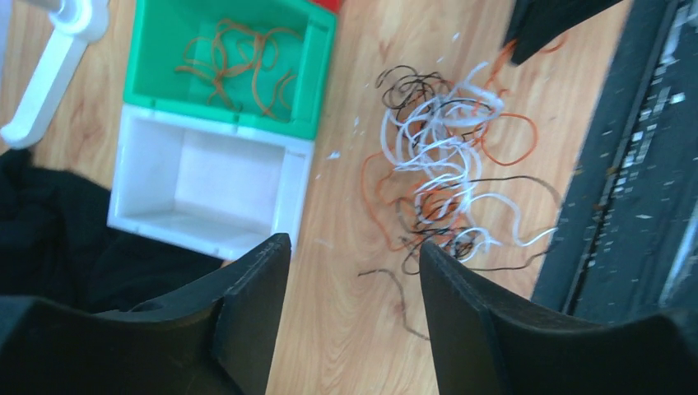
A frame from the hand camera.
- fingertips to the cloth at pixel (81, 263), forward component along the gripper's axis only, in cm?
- 12.8 cm
